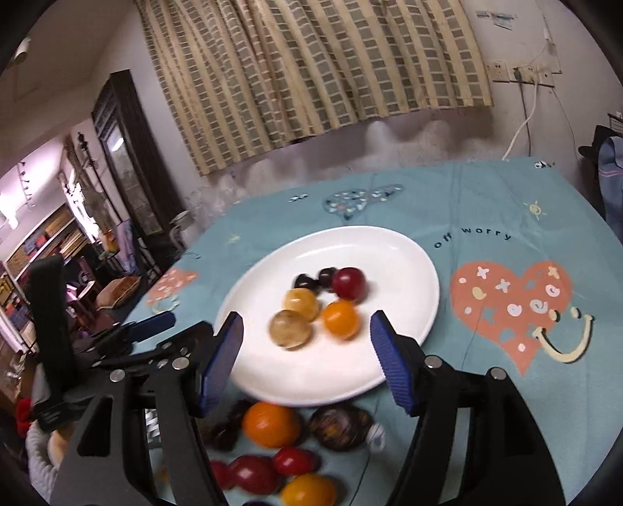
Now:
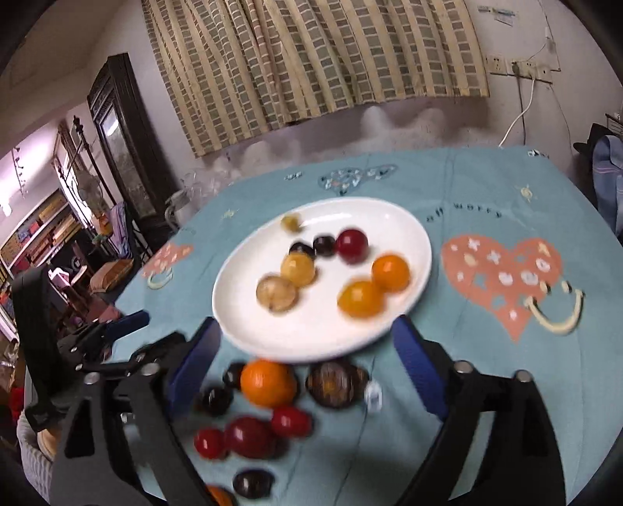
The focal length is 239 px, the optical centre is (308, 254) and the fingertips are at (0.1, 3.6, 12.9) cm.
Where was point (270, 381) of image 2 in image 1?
[274, 425]
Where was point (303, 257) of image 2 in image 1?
[305, 292]
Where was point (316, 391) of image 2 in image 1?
[320, 433]
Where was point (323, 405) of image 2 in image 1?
[327, 447]
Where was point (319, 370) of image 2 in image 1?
[323, 413]
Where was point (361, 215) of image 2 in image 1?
[366, 245]
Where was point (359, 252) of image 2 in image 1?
[361, 290]
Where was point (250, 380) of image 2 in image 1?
[256, 420]
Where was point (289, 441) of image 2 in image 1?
[292, 479]
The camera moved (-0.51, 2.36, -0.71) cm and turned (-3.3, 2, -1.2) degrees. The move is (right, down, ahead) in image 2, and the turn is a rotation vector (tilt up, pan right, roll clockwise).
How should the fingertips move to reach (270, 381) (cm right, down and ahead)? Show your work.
Match in image 1: (274, 425)
Lens distortion: too large to triangulate
Depth by eye ~ 15.7 cm
Right of the camera ~ -2.8 cm
Down from the camera ~ 9.4 cm
From the fingertips = (right, down, depth) - fingertips = (-2.8, 9.4, 15.7) - (0.1, 3.6, 12.9) = (-2.9, 5.8, 2.8) cm
Between the fingers? no
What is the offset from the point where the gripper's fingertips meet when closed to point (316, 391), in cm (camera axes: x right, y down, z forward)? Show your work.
Match in image 1: (320, 433)
Lens distortion: too large to triangulate
Depth by eye ~ 15.7 cm
Right of the camera ~ 0.6 cm
Down from the camera ~ 10.2 cm
From the fingertips = (right, down, depth) - fingertips = (0.6, 10.2, 15.7) - (0.1, 3.6, 12.9) = (0.5, 6.6, 2.8) cm
Between the fingers? no
